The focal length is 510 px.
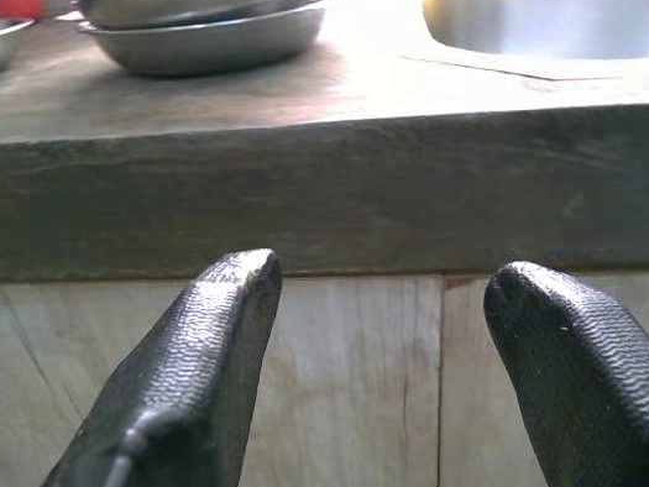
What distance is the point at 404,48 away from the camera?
0.995 ft

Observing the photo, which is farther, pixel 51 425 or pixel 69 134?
pixel 51 425

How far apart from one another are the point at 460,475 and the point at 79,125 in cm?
34.9

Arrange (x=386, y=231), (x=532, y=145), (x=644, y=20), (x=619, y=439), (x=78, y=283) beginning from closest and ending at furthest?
(x=619, y=439), (x=532, y=145), (x=386, y=231), (x=78, y=283), (x=644, y=20)

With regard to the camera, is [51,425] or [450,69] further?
[51,425]

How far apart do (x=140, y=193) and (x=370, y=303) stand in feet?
0.440

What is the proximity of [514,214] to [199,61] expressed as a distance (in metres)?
0.189

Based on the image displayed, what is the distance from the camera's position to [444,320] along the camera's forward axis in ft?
0.947

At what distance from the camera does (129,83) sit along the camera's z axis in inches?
11.73

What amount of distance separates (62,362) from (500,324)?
1.102 feet

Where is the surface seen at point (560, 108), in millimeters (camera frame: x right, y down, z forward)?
(91, -52, 189)

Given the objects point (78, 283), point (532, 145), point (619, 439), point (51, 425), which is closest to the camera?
point (619, 439)

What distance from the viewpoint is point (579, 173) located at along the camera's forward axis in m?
0.207

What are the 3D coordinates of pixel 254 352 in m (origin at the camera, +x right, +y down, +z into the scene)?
(-0.011, 0.018, 0.082)

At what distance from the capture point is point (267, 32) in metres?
0.280

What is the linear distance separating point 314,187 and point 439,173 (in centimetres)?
5.5

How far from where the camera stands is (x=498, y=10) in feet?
2.016

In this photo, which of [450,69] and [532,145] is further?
[450,69]

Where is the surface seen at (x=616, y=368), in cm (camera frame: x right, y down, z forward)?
(3.7, 1.6, 6.3)

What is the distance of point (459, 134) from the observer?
20.0 cm

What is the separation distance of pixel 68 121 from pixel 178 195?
0.068 meters

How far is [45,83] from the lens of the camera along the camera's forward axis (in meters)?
0.327

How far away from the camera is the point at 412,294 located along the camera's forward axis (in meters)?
0.277
